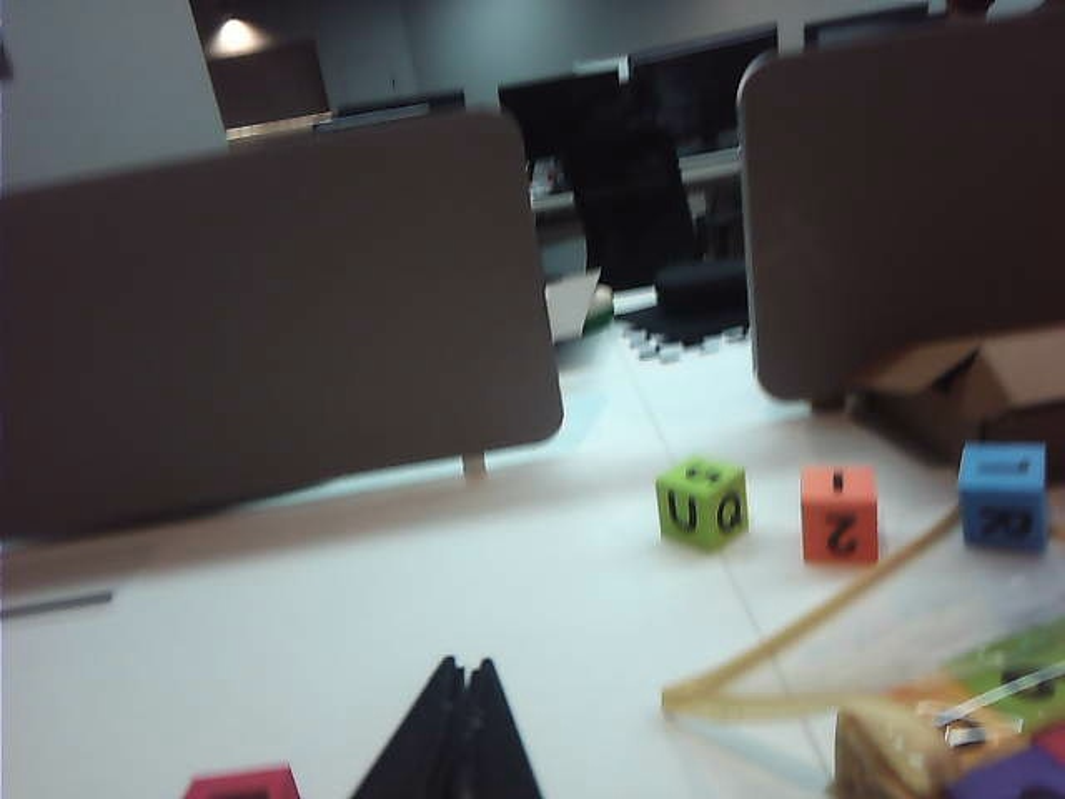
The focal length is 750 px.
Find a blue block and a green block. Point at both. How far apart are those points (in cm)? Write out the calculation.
Blue block: pixel (1002, 493), depth ≈ 51.5 cm
Green block: pixel (699, 505), depth ≈ 57.6 cm
Gap across the image ≈ 19.2 cm
Depth gap = 57.6 − 51.5 = 6.1 cm
Distance = √(gap across the image² + depth gap²) = √(19.2² + 6.1²) = 20.1 cm
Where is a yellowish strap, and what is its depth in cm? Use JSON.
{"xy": [786, 636], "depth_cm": 47.9}
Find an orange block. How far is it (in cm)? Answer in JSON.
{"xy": [841, 515], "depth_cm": 53.8}
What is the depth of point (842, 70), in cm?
63.9
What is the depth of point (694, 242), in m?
2.77
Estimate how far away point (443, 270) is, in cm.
69.4
